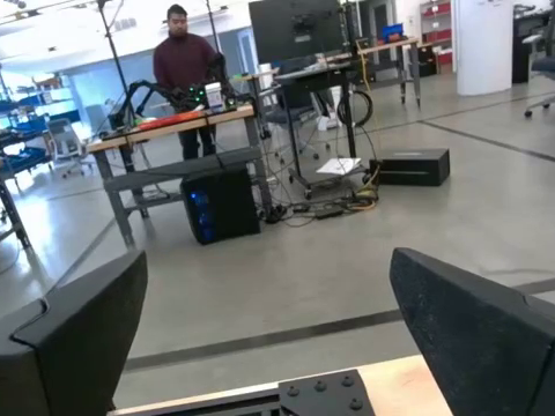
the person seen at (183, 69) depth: 3.05 meters
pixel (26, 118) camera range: 4.77 meters
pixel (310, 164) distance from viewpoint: 3.65 meters
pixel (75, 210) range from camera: 3.99 meters
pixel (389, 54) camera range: 6.12 meters
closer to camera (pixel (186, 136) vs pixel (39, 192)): pixel (186, 136)
